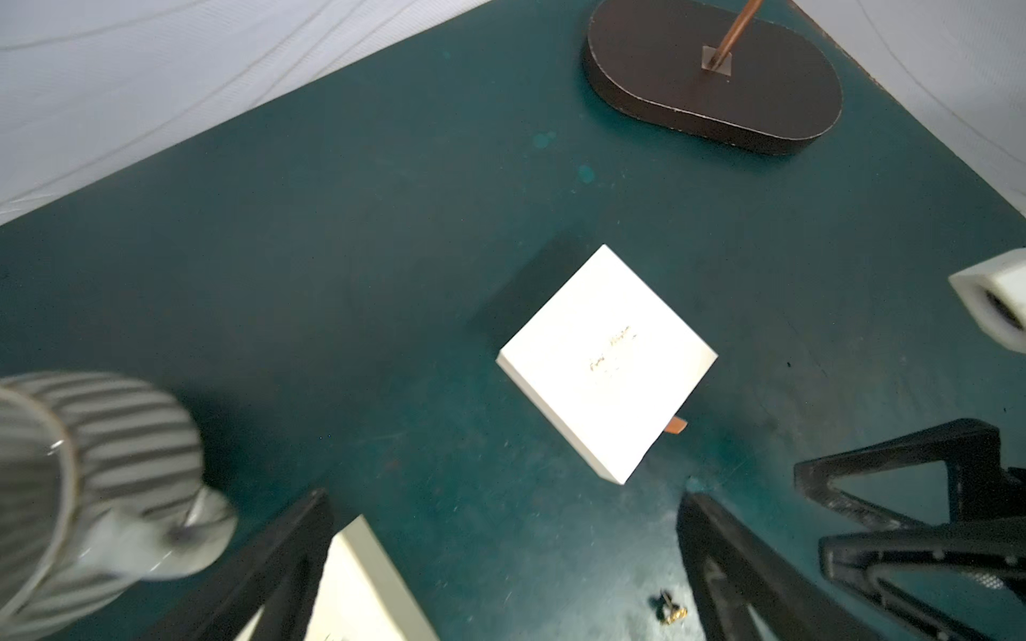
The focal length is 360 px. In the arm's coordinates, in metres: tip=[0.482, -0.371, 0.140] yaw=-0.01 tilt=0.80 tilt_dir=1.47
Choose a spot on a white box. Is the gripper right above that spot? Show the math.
White box: pixel (604, 361)
Spot straight below the gripper: (491, 475)
Offset right in the picture ≈ 0.060 m
Offset up in the picture ≈ 0.058 m
Picture right, in the arm's axes = (cos(yaw), sin(yaw)) = (cos(-0.01), sin(-0.01)) = (1.000, -0.010)
Picture up, in the arm's axes = (-sin(yaw), cos(yaw)) = (0.010, 1.000)
Move = offset right × picture right + offset up × picture up = 0.060 × (1.000, -0.010) + 0.058 × (0.010, 1.000) = (0.061, 0.057) m
Target = tip + move = (0.482, -0.371) + (0.061, 0.057) = (0.543, -0.314) m
Length of the move = √(0.061² + 0.057²) = 0.083 m
Lined up (within 0.02 m)? 0.083 ≥ 0.02, so no
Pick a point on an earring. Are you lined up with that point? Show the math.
Earring: pixel (671, 611)
Spot straight below the gripper: (491, 475)
Offset right in the picture ≈ 0.102 m
Offset up in the picture ≈ -0.067 m
Picture right, in the arm's axes = (cos(yaw), sin(yaw)) = (cos(-0.01), sin(-0.01)) = (1.000, -0.010)
Picture up, in the arm's axes = (-sin(yaw), cos(yaw)) = (0.010, 1.000)
Move = offset right × picture right + offset up × picture up = 0.102 × (1.000, -0.010) + (-0.067) × (0.010, 1.000) = (0.101, -0.068) m
Target = tip + move = (0.482, -0.371) + (0.101, -0.068) = (0.583, -0.439) m
Length of the move = √(0.101² + (-0.068)²) = 0.122 m
Lined up (within 0.02 m)? 0.122 ≥ 0.02, so no
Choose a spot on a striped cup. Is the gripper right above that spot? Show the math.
Striped cup: pixel (94, 472)
Spot straight below the gripper: (491, 475)
Offset right in the picture ≈ -0.161 m
Offset up in the picture ≈ 0.007 m
Picture right, in the arm's axes = (cos(yaw), sin(yaw)) = (cos(-0.01), sin(-0.01)) = (1.000, -0.010)
Picture up, in the arm's axes = (-sin(yaw), cos(yaw)) = (0.010, 1.000)
Move = offset right × picture right + offset up × picture up = -0.161 × (1.000, -0.010) + 0.007 × (0.010, 1.000) = (-0.161, 0.009) m
Target = tip + move = (0.482, -0.371) + (-0.161, 0.009) = (0.321, -0.362) m
Length of the move = √((-0.161)² + 0.009²) = 0.161 m
Lined up (within 0.02 m)? 0.161 ≥ 0.02, so no
